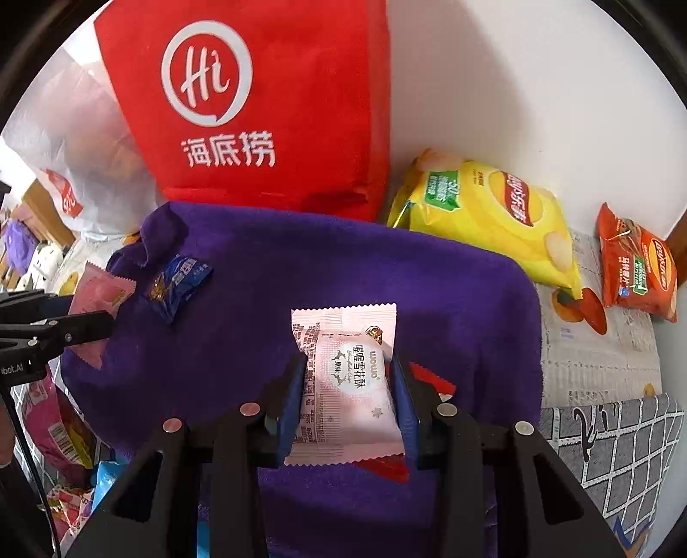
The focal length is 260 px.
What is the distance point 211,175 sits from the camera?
0.185 meters

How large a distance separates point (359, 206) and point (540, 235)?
0.154 meters

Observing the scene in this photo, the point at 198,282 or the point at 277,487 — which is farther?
the point at 198,282

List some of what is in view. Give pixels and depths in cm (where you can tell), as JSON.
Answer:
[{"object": "paler pink packet", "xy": [344, 386], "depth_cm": 9.9}, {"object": "orange crisp bag", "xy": [636, 266]}, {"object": "red wrapper", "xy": [430, 378]}, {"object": "fruit-printed mat", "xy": [601, 356]}, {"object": "yellow crisp bag", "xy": [490, 215], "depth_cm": 17.8}, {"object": "grey grid-patterned cloth", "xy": [618, 442]}]

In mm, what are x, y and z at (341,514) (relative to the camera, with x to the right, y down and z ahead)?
(-4, 120, 106)

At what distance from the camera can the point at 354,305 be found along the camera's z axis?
0.180 metres

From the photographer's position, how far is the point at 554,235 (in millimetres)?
176

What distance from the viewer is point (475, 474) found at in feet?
0.158

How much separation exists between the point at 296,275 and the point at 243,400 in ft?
0.317

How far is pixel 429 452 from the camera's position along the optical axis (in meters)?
0.064

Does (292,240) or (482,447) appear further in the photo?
(292,240)

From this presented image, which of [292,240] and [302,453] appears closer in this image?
[302,453]

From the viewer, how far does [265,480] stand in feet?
0.383

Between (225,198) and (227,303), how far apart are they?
0.306 ft

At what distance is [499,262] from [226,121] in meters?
0.211

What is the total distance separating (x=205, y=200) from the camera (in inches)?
8.31

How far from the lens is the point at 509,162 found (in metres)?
0.210

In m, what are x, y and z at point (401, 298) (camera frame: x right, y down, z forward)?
(0.036, 0.005, 0.180)
